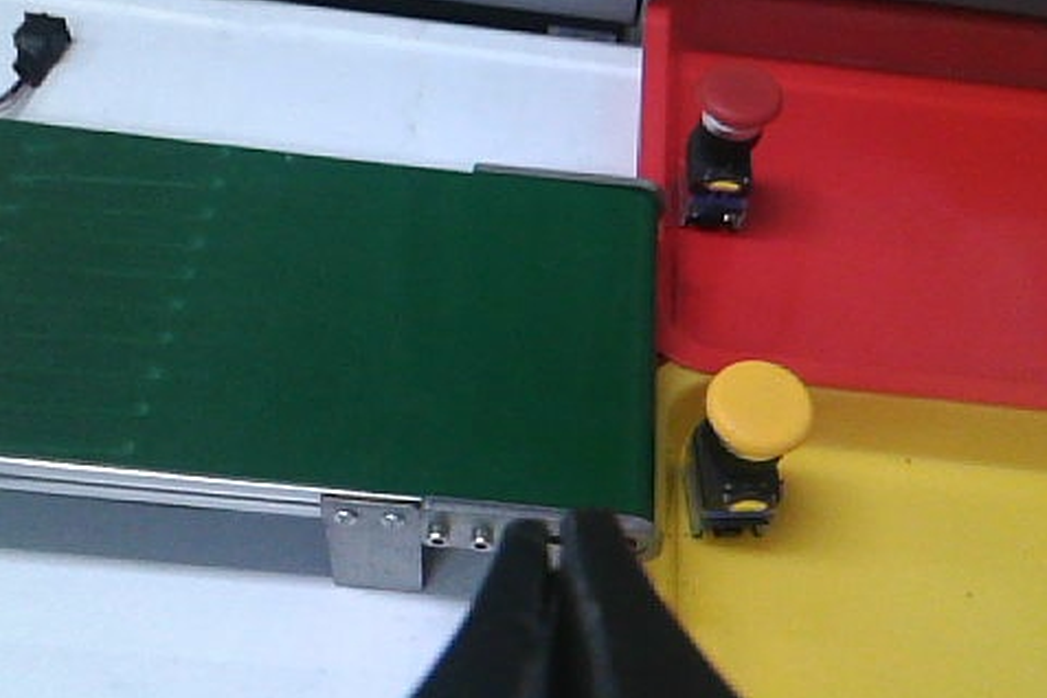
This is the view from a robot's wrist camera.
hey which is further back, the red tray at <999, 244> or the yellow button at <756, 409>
The red tray.
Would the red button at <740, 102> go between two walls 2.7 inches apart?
Yes.
